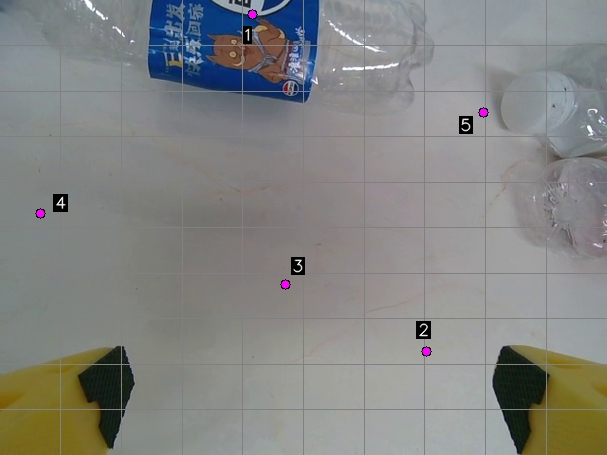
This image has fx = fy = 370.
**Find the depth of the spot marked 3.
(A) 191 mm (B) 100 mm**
(A) 191 mm

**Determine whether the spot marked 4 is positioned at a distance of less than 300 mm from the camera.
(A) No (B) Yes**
(B) Yes

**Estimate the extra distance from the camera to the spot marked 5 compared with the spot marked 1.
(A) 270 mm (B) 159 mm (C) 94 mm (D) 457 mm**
(C) 94 mm

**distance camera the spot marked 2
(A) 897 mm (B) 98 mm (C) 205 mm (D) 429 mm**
(C) 205 mm

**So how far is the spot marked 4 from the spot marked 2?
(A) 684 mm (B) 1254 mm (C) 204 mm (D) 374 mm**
(C) 204 mm

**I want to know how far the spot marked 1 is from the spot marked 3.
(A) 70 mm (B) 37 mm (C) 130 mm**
(C) 130 mm

